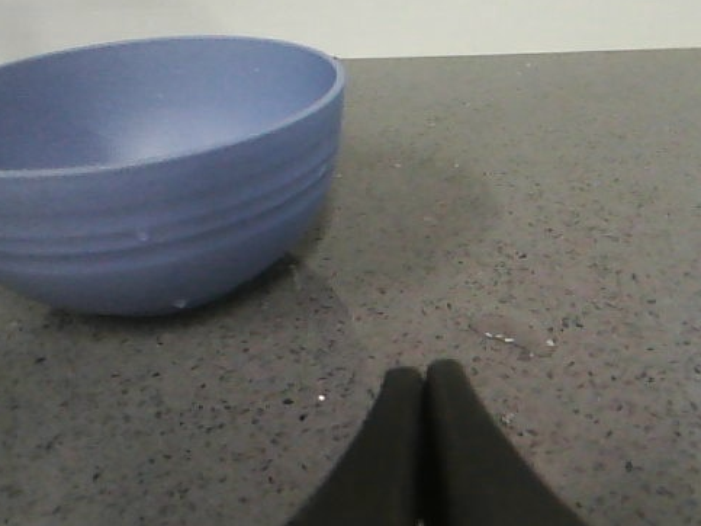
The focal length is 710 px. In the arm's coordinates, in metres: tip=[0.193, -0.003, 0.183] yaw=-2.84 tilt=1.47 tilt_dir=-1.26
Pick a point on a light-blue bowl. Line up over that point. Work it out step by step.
Light-blue bowl: at (141, 167)
Spot straight below the gripper: below the picture
Error right in the picture ≈ -0.075 m
Error up in the picture ≈ 0.087 m
Picture right, in the arm's axes = (cos(yaw), sin(yaw)) = (cos(-2.84), sin(-2.84)) = (-0.955, -0.297)
Picture up, in the arm's axes = (-sin(yaw), cos(yaw)) = (0.297, -0.955)
Move = error right × picture right + error up × picture up = -0.075 × (-0.955, -0.297) + 0.087 × (0.297, -0.955) = (0.097, -0.061) m
Goal = tip + move = (0.193, -0.003) + (0.097, -0.061) = (0.290, -0.064) m
Length of the move = √(0.097² + (-0.061)²) = 0.115 m
Already lined up (within 0.02 m)? 0.115 ≥ 0.02, so no
